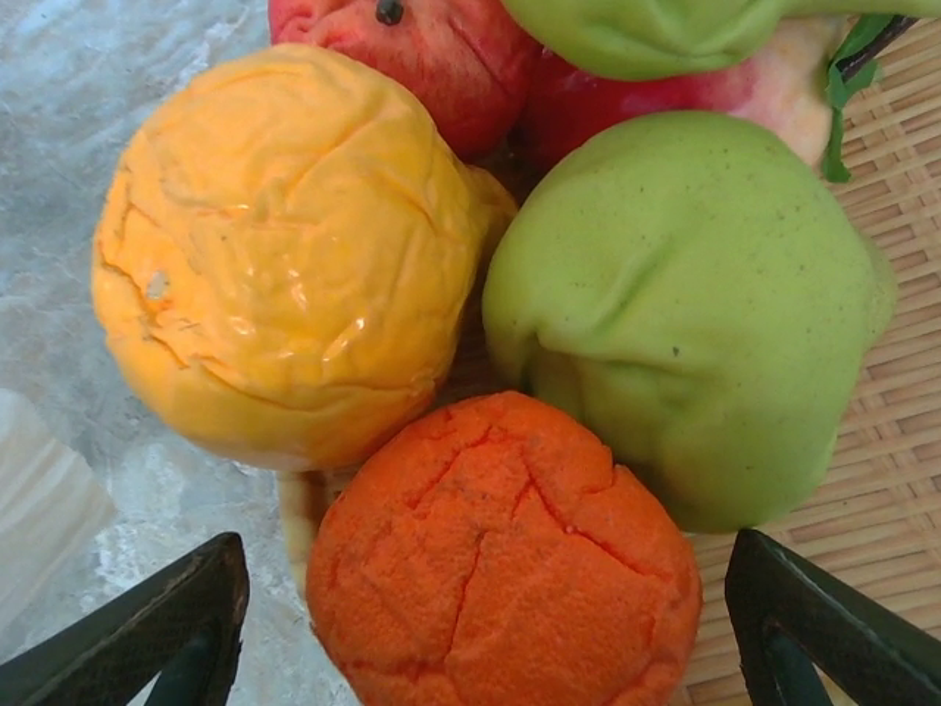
Q1. To bring the green fruit at pixel (691, 325) into the middle of the view after focusing on the red apples, should I tell the operator to pan left or right?
A1. Right.

Q2. Scanning this photo from bottom to top, which do you reach first, the yellow fruit at pixel (281, 250) or the red apples?
A2. The yellow fruit.

Q3. If a spotlight crossed the photo starting at the right edge, would it light the woven tray at pixel (915, 386) after or before lighting the centre?
A3. Before.

Q4. Suppose someone rolled the yellow fruit at pixel (281, 250) directly at the red apples. Would it head toward the right or left of the photo?
A4. Right.

